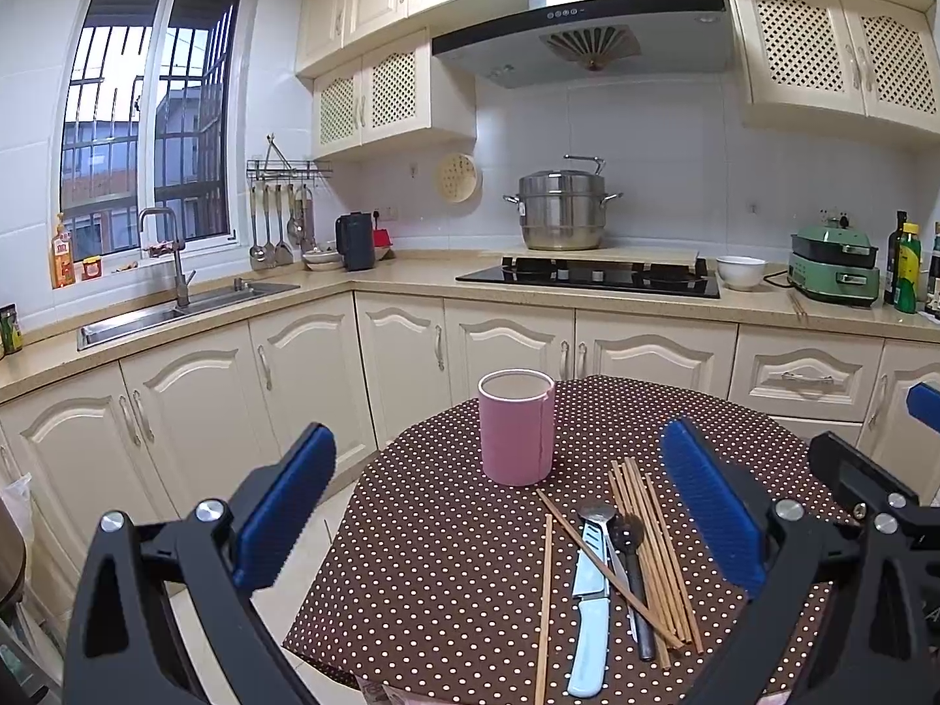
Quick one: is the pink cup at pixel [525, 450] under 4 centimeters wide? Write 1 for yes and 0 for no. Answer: 0
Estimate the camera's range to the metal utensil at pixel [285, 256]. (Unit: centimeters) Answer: Depth: 166.4 centimeters.
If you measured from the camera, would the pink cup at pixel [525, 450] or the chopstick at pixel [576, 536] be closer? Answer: Pretty sure it's the chopstick.
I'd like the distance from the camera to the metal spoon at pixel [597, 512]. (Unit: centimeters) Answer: It's 35.5 centimeters away.
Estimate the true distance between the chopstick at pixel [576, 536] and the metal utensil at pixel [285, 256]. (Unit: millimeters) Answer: About 1766 millimeters apart.
